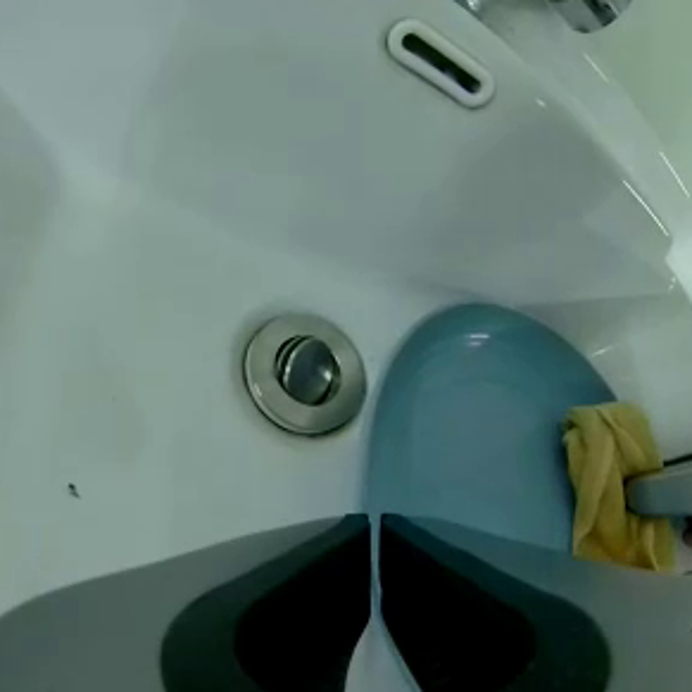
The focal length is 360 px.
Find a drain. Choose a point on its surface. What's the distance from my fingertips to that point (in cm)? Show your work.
Where the fingertips would meet: pixel (391, 499), depth ≈ 11.0 cm
Drain: pixel (303, 369), depth ≈ 16.5 cm
Forward = object depth - fingertip depth = 16.5 - 11.0 = 5.5 cm
Right of the fingertips ≈ -3.8 cm
Down from the fingertips ≈ -3.7 cm
Distance = √(forward² + right² + down²) = √(5.5² + (-3.8)² + (-3.7)²) = 7.6 cm
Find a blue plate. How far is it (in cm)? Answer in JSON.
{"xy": [476, 391], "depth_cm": 21.2}
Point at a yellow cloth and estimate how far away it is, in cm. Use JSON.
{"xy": [609, 445], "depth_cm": 19.6}
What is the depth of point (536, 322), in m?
0.251
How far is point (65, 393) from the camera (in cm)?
10.4
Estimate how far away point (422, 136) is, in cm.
15.3
